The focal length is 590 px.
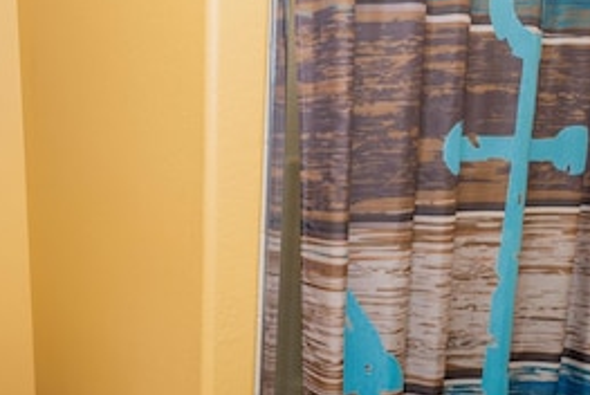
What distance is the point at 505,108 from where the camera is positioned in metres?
1.37

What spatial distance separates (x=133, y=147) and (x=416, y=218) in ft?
1.88

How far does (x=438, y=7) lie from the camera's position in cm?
122

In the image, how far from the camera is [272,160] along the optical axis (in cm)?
105

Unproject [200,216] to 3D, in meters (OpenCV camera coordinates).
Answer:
(-0.16, 0.03, 0.94)

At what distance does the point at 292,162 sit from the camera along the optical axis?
3.84ft

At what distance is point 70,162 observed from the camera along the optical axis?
132cm

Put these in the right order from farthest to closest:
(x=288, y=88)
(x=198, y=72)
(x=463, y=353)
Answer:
(x=463, y=353) → (x=288, y=88) → (x=198, y=72)

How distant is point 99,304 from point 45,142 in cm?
46

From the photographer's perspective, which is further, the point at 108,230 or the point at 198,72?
the point at 108,230

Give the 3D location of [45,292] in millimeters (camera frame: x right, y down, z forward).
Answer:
(-680, 256, 1487)

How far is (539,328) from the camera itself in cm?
160

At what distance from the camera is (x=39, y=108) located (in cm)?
144

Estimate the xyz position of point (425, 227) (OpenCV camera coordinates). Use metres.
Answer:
(0.24, 0.07, 1.25)

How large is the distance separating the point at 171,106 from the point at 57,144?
526mm

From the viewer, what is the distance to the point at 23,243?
1548 millimetres

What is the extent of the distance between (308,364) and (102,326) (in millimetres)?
468

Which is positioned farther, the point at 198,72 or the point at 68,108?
the point at 68,108

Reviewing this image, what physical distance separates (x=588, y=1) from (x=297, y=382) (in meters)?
1.08

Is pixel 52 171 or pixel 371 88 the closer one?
pixel 371 88

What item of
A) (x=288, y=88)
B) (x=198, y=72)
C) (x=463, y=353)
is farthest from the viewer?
(x=463, y=353)

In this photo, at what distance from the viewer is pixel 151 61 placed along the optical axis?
103 centimetres

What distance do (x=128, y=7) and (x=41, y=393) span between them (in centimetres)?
112
